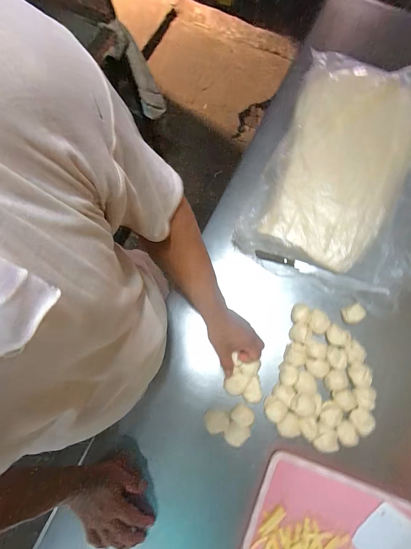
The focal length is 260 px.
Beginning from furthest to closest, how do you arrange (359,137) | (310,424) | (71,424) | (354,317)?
(359,137) > (354,317) > (310,424) > (71,424)

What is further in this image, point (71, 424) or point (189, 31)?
point (189, 31)

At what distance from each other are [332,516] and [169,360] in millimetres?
436

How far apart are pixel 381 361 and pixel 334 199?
1.406ft

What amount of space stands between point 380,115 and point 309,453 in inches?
30.61

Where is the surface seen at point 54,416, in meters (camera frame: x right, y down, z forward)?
(-0.144, 0.140, 0.263)

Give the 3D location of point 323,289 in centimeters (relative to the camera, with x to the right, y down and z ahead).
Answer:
(27.9, 3.7, 56.5)

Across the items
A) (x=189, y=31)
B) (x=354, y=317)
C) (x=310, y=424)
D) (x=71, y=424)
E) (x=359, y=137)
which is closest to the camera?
(x=71, y=424)

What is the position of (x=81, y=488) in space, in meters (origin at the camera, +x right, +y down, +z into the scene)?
(-0.221, 0.394, 0.482)

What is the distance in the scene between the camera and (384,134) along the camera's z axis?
58.6 centimetres

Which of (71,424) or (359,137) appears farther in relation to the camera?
(359,137)

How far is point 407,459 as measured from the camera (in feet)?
1.539

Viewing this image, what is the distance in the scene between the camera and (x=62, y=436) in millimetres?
296

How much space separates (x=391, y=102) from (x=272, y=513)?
937 millimetres

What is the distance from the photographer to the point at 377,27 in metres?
0.855

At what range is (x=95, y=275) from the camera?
21.8 cm

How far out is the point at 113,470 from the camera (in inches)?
19.92

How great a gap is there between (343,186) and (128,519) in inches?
31.85

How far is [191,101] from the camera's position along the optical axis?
6.935 ft

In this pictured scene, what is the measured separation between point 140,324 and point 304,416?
14.96 inches

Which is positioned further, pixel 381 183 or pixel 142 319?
pixel 381 183

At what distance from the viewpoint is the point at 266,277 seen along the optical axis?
0.606m

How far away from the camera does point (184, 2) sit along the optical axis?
5.931 feet
